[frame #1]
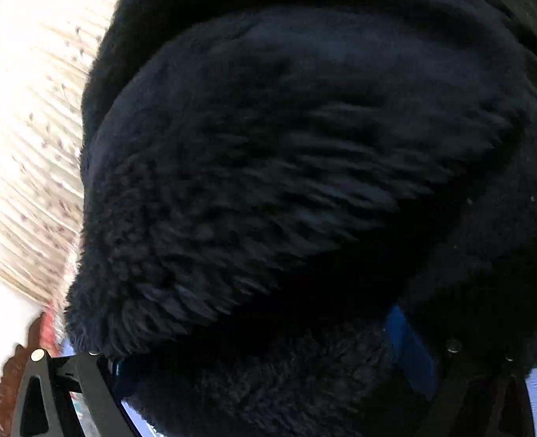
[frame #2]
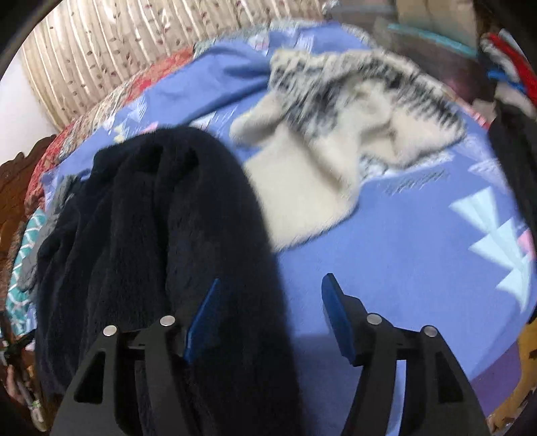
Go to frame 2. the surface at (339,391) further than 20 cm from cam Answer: no
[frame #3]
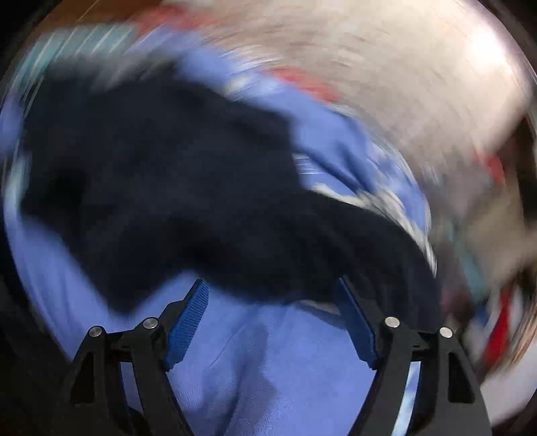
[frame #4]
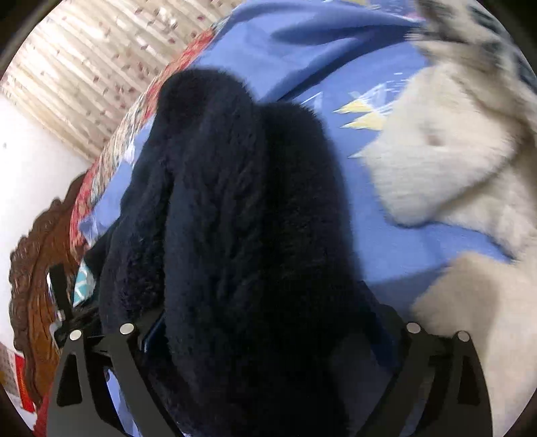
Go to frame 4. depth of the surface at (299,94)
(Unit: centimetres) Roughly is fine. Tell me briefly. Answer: Depth: 26 cm.
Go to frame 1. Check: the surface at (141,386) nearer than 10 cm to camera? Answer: yes
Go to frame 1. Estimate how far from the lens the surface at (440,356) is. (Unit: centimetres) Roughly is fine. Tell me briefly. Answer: Close to 6 cm.
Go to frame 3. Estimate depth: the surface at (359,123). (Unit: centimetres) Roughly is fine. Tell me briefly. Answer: About 57 cm.
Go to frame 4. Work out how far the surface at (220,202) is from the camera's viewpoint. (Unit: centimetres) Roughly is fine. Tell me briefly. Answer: Maybe 8 cm.
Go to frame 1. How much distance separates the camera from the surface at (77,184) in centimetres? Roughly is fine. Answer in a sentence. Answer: It's 99 cm away.
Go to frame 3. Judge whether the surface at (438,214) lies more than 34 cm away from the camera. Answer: yes
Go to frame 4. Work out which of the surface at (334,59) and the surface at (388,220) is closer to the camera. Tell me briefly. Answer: Should be the surface at (388,220).
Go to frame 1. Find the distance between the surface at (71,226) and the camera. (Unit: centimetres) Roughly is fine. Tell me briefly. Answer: Estimated at 104 cm.
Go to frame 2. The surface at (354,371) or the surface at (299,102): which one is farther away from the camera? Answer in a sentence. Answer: The surface at (299,102) sits farther back.
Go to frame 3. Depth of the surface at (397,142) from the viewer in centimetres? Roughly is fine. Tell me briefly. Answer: About 114 cm from the camera.
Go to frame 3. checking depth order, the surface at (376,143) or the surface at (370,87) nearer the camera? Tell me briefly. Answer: The surface at (376,143), I think.
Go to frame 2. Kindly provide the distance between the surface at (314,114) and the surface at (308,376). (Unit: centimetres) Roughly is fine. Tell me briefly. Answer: Around 25 cm.
